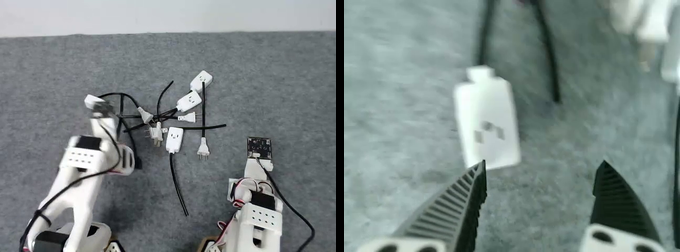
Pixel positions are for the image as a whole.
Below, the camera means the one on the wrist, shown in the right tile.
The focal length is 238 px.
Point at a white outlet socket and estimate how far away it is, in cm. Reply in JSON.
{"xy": [487, 131], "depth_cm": 13.1}
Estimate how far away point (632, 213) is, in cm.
8.3
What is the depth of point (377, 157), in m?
0.14
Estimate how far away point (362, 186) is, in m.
0.15
